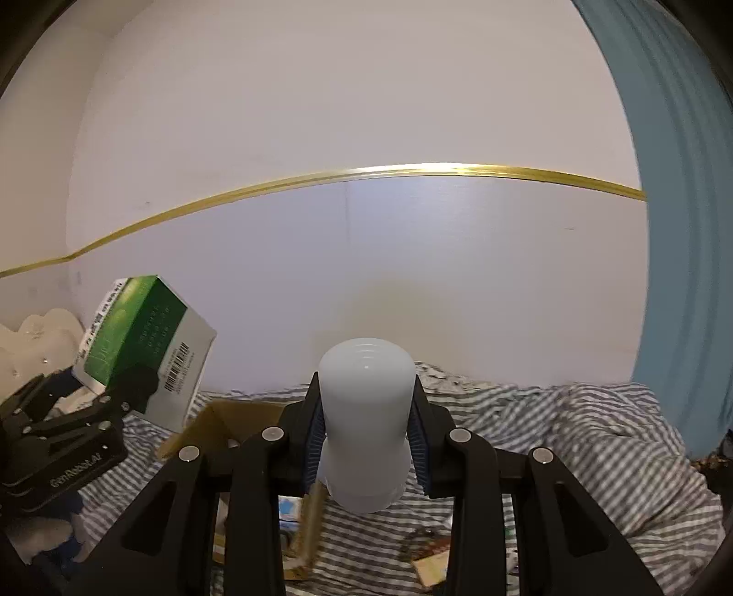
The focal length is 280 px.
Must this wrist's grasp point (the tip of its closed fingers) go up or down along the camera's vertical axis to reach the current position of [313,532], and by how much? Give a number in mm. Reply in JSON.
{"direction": "down", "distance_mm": 287}

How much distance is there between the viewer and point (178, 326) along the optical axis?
169 mm

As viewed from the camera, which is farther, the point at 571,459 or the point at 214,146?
the point at 214,146

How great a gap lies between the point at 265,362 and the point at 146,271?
46.0 centimetres

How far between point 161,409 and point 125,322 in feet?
0.213

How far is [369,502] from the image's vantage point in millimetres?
116

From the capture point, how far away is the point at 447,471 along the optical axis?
65 millimetres

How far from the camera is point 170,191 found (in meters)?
0.563

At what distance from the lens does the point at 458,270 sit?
508 millimetres

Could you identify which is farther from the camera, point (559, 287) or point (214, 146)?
point (214, 146)

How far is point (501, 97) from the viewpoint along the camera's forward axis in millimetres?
403

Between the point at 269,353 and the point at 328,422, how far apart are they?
560mm

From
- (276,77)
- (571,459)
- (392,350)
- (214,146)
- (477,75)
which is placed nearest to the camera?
(392,350)

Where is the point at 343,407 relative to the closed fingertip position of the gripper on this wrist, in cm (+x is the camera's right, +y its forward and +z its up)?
(-0.9, -3.7, 0.2)

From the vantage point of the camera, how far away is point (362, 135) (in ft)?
1.552

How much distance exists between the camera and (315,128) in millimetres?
481

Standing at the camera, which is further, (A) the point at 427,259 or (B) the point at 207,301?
(B) the point at 207,301

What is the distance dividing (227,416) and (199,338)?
0.373 metres

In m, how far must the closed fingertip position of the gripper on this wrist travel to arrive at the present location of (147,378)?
0.141

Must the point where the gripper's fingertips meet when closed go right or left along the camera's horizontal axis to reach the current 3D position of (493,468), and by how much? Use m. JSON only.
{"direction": "right", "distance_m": 0.031}

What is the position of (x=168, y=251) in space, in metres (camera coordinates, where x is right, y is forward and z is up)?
(-0.517, 0.601, 0.147)

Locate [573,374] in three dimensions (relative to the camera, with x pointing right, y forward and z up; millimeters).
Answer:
(477, 510, -154)

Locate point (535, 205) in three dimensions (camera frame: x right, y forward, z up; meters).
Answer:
(0.327, 0.451, 0.197)

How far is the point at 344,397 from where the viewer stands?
0.092 meters

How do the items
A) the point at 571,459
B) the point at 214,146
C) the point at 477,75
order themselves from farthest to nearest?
1. the point at 214,146
2. the point at 477,75
3. the point at 571,459

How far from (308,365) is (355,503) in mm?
502

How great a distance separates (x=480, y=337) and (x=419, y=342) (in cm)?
12.4
